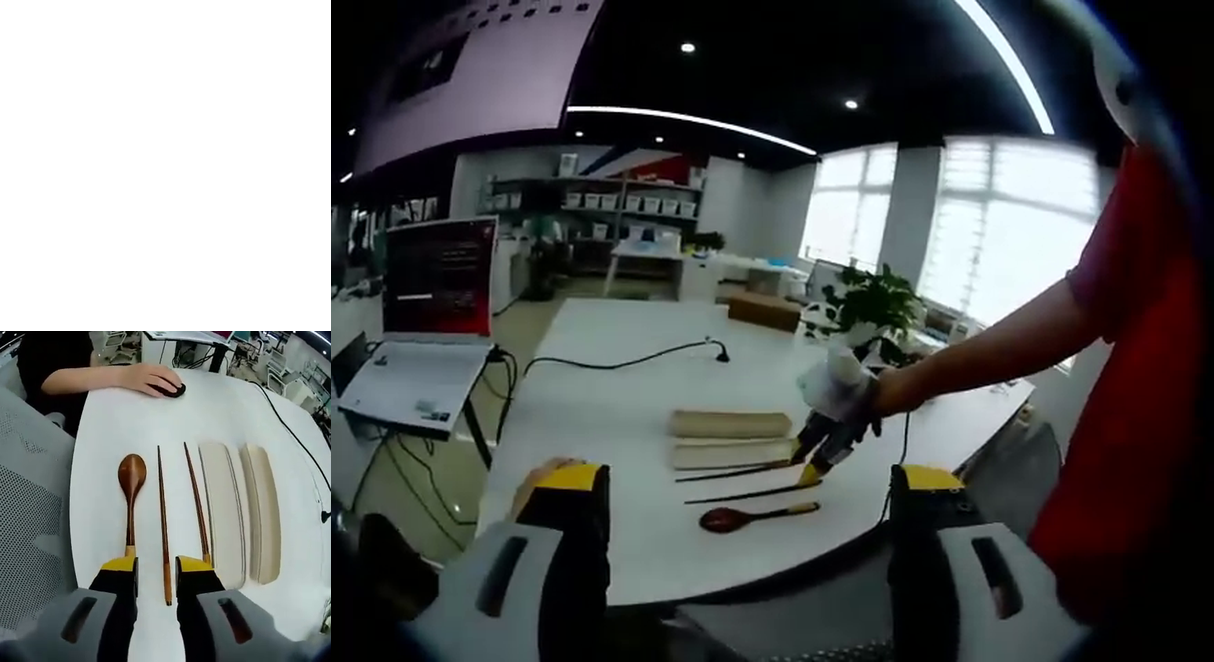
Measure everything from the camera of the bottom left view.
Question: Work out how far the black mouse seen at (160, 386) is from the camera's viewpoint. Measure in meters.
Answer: Roughly 0.239 m from the viewpoint.

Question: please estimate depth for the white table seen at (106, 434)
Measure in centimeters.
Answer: Looks like 22.3 cm.

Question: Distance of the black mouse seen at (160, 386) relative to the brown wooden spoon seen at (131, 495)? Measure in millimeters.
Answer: Roughly 235 mm.

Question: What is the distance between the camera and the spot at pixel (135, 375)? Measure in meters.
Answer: The camera is 0.235 m from the spot at pixel (135, 375).

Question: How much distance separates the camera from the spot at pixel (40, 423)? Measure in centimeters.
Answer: I'd estimate 15.2 cm.

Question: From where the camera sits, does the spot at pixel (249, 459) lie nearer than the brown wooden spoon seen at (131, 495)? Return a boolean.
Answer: false

